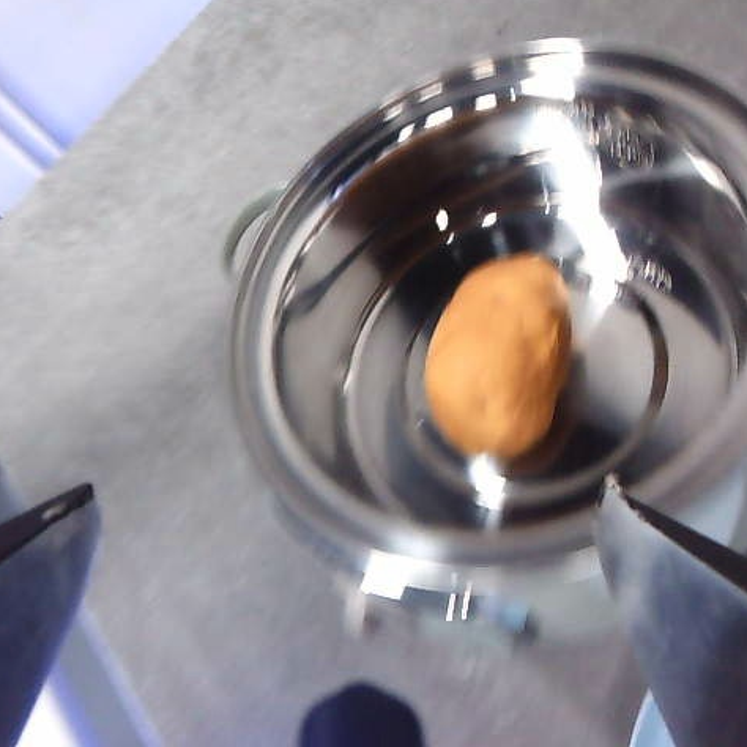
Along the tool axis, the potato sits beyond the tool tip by 16 cm.
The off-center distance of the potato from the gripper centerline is 6 cm right.
